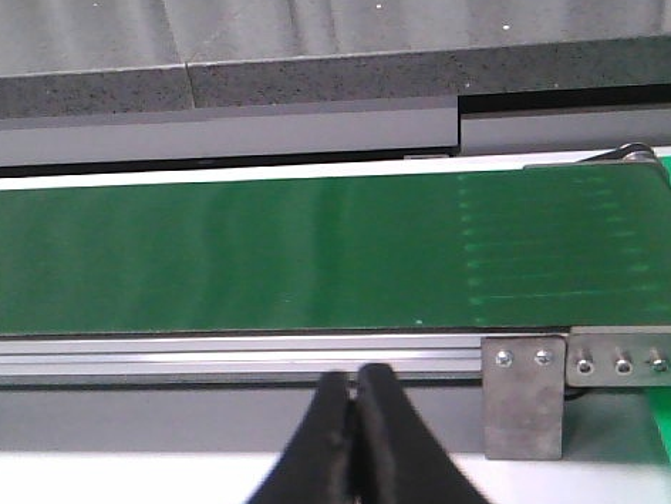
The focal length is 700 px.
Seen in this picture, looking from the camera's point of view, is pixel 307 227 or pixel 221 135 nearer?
pixel 307 227

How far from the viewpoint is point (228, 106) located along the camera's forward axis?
1.912 feet

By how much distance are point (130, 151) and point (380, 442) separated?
583 millimetres

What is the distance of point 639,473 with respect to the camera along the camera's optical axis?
0.30 meters

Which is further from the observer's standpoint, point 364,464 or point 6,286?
point 6,286

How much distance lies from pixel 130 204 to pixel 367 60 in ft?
0.77

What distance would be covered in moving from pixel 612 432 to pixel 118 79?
1.503 feet

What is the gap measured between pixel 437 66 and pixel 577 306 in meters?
0.31

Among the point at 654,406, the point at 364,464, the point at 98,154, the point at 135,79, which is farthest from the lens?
the point at 98,154

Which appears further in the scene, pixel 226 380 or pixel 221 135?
pixel 221 135

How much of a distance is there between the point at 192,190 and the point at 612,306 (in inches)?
9.79

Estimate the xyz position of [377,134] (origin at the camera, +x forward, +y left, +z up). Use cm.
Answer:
(60.1, -3.6, 10.1)

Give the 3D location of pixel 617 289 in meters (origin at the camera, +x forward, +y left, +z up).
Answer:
(0.300, -0.121, -0.016)

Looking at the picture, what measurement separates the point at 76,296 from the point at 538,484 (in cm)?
22.7

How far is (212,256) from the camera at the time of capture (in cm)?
35.7

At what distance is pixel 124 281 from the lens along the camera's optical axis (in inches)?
13.60

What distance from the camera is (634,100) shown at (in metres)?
0.57

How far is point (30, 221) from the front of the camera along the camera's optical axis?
0.41m

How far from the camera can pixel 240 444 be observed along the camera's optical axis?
345 millimetres

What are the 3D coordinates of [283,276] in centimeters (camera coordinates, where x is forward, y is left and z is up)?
(33.4, 2.5, -1.2)

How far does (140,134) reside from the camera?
0.62 meters

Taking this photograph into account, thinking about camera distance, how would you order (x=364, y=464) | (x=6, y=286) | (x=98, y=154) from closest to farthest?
(x=364, y=464) → (x=6, y=286) → (x=98, y=154)

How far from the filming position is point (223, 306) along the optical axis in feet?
1.05
